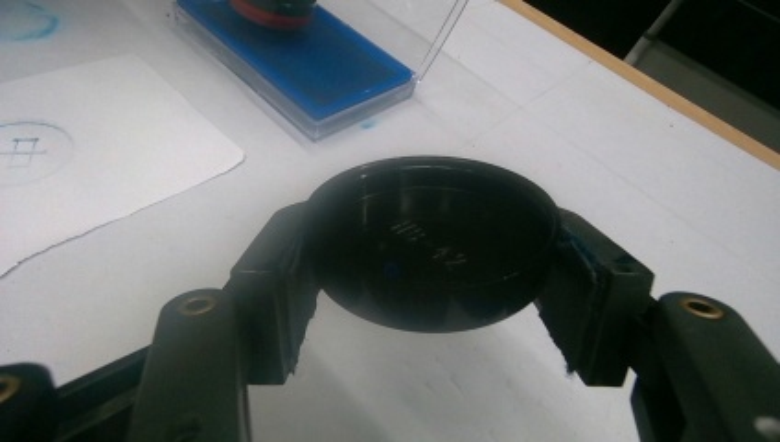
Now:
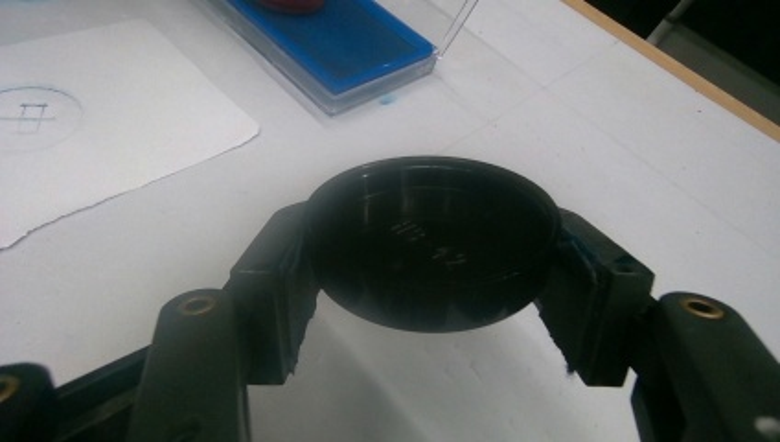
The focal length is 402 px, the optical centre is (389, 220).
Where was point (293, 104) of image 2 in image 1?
[277, 130]
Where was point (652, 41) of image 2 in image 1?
[630, 59]
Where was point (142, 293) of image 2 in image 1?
[130, 318]
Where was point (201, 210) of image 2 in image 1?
[188, 236]
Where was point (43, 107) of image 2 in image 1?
[34, 141]
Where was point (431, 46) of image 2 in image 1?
[410, 72]
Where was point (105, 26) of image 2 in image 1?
[96, 62]
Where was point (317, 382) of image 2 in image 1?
[301, 399]
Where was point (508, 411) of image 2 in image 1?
[488, 422]
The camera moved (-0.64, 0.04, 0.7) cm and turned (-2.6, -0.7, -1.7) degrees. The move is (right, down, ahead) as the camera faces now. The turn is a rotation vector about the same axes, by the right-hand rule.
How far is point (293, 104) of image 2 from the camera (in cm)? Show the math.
In image 1: (277, 130)
Lens distortion: small
Corrected for the turn = (277, 130) rotated by (2.6, 0.7, 1.7) degrees = (284, 108)
Shift in x = 284 - 293 = -9 px, too small to triangulate
Estimated depth ≈ 20.9 cm
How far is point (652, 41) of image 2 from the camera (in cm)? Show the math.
In image 1: (630, 59)
Lens distortion: small
Corrected for the turn = (630, 59) rotated by (2.6, 0.7, 1.7) degrees = (647, 44)
Shift in x = 647 - 652 = -5 px, too small to triangulate
Estimated depth ≈ 138.5 cm
